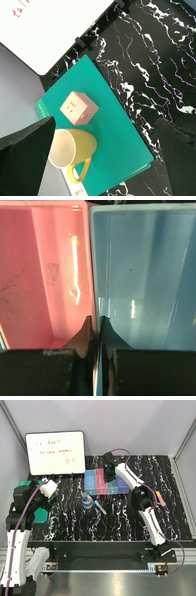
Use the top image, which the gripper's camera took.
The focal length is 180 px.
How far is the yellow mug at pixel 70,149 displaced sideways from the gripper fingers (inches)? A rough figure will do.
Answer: Something like 3 in to the left.
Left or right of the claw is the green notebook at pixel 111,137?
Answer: Confirmed: right.
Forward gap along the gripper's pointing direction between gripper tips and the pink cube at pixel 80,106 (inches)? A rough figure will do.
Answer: Around 7 in forward.
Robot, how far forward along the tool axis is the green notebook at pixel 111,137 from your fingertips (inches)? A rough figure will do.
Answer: 5 in more.
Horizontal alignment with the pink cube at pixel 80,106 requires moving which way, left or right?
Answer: Looks like left.
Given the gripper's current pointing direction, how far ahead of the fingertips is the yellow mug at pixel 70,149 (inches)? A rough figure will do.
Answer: About 3 in along the axis.
